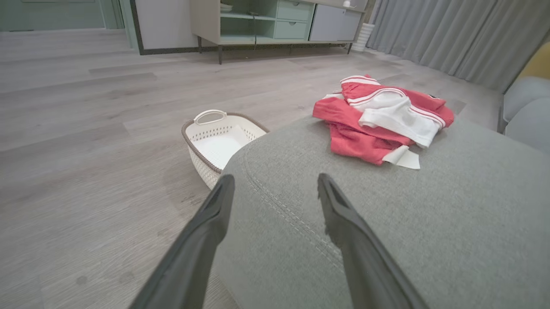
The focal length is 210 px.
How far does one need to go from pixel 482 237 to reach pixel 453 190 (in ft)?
0.18

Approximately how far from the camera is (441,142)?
298mm

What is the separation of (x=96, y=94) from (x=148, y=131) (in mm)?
466

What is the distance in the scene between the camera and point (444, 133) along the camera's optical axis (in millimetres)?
326

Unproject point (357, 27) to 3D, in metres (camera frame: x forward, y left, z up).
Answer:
(2.523, -0.997, 1.675)

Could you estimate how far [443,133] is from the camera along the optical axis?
1.066 feet

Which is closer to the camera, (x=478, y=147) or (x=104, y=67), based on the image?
(x=478, y=147)

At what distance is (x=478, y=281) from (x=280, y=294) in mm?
168

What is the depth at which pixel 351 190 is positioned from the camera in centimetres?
21.9

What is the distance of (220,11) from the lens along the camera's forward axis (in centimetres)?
138.2

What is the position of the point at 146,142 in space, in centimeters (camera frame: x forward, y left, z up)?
(78.4, 48.6, 8.2)

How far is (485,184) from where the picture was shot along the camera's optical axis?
0.23 m

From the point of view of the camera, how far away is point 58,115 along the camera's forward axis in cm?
83.8

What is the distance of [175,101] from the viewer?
3.489 feet

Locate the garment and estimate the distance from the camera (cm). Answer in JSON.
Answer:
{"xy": [383, 118], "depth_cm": 25.8}

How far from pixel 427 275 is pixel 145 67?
5.681ft

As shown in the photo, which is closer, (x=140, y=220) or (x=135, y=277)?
(x=135, y=277)

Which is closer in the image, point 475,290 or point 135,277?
point 475,290
